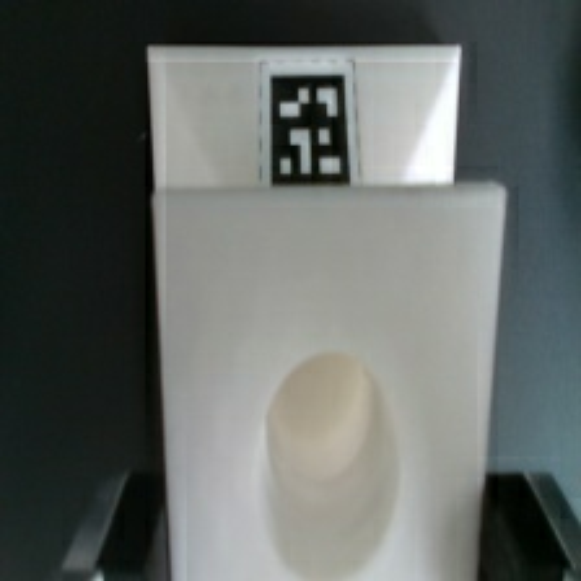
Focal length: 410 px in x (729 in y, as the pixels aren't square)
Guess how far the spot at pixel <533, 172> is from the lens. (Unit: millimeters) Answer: That's 131 millimeters.
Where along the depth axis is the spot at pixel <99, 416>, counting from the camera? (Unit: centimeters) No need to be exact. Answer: Roughly 13 centimeters.
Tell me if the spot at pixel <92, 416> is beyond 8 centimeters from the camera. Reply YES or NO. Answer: YES
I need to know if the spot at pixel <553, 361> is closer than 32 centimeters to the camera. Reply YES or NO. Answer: YES
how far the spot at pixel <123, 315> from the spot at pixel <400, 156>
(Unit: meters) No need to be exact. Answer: I'd say 0.09 meters.
